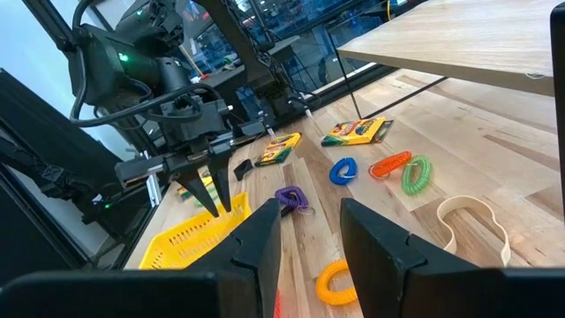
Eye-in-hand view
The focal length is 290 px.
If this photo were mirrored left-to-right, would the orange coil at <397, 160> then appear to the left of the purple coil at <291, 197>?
yes
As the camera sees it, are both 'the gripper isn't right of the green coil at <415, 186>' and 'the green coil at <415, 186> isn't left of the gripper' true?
yes
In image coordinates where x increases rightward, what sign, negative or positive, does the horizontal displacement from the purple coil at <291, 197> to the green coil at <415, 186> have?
positive
